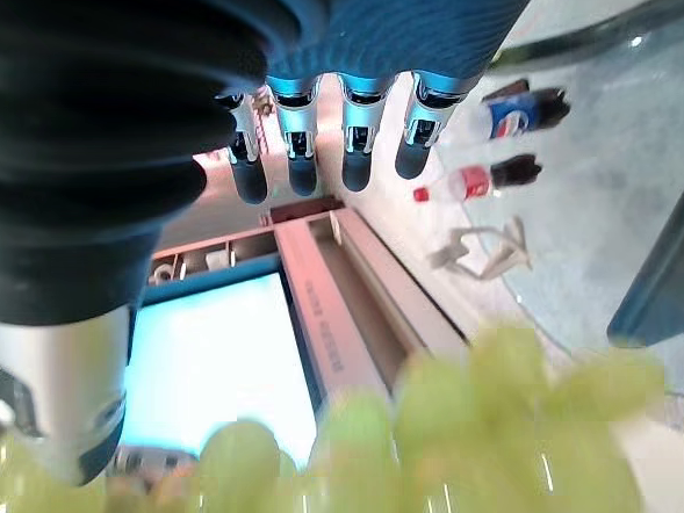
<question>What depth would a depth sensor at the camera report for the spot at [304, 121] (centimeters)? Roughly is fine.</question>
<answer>15</answer>
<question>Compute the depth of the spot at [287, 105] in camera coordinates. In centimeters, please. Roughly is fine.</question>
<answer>14</answer>
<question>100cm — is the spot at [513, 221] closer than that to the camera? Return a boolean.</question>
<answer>true</answer>
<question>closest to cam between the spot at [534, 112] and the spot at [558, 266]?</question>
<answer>spot at [534, 112]</answer>
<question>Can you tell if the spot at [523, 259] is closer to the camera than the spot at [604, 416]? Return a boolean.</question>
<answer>false</answer>
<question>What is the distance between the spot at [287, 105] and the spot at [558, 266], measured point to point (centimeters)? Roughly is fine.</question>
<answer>64</answer>
